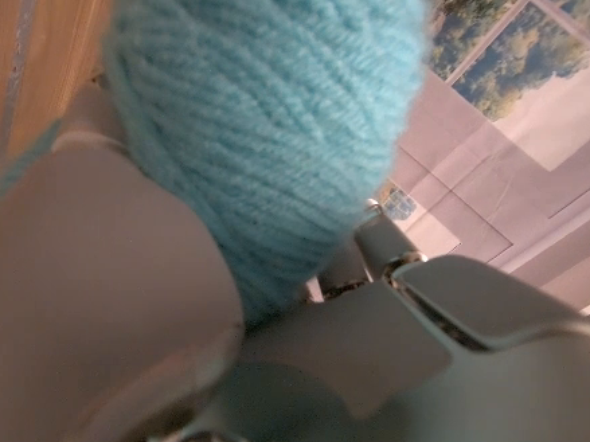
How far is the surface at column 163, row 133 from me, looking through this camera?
The surface at column 163, row 133 sits about 0.071 m away.
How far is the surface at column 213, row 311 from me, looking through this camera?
The surface at column 213, row 311 sits about 0.059 m away.
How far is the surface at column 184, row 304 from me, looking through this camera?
The surface at column 184, row 304 sits about 0.057 m away.
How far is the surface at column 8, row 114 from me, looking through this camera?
The surface at column 8, row 114 sits about 0.370 m away.
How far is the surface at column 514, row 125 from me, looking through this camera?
The surface at column 514, row 125 sits about 0.525 m away.
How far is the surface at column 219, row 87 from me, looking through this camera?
The surface at column 219, row 87 sits about 0.067 m away.
